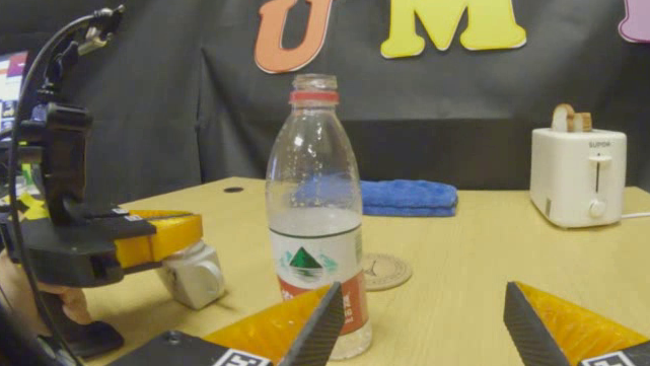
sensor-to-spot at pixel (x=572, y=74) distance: 0.46 m
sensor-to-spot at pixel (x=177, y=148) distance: 1.21 m
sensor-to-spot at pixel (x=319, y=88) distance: 0.19 m
